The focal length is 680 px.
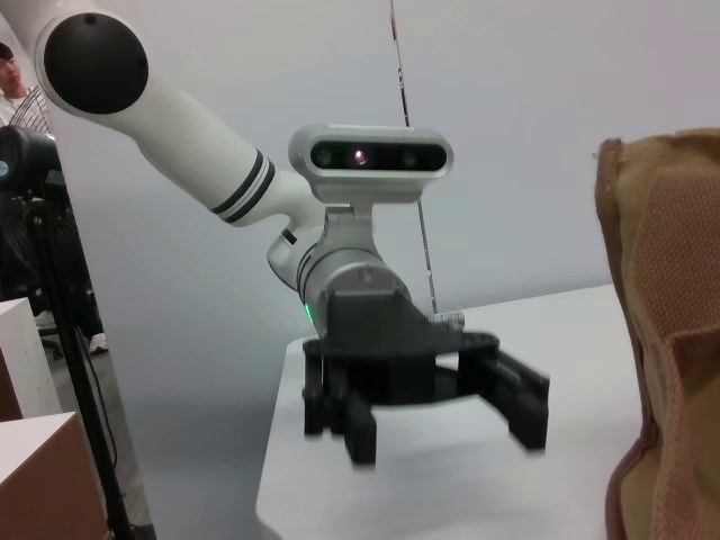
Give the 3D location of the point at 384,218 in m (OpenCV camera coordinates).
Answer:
(0.021, -0.066, 0.848)

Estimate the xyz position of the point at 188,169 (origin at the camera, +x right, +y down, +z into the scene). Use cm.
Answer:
(-13.8, -7.9, 52.6)

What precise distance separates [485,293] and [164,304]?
40.1 centimetres

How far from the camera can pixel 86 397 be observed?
1759 mm

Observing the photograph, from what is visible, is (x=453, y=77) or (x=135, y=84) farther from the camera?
(x=453, y=77)

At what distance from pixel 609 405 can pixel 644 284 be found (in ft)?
0.993

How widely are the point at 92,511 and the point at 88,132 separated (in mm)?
1032

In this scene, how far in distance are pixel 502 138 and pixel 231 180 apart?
406 millimetres

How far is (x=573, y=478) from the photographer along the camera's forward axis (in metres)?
0.436

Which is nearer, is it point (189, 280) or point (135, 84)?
point (135, 84)

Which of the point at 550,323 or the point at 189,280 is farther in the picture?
the point at 189,280

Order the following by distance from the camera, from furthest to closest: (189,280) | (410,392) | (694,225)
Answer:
(189,280) → (410,392) → (694,225)

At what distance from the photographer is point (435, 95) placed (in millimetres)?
818

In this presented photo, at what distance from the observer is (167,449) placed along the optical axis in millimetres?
884

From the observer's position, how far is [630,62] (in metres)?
0.817

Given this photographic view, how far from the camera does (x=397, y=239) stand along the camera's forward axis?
85.3 centimetres

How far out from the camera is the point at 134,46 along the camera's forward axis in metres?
0.463

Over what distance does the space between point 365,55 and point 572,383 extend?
0.453 meters

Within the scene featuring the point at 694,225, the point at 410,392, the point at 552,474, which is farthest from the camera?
the point at 552,474

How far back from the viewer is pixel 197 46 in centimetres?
80.0

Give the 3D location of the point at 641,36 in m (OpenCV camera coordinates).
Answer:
(0.323, -0.278, 0.812)

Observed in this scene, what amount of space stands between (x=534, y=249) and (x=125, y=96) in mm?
548

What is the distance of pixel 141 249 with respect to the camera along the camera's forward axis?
32.62 inches
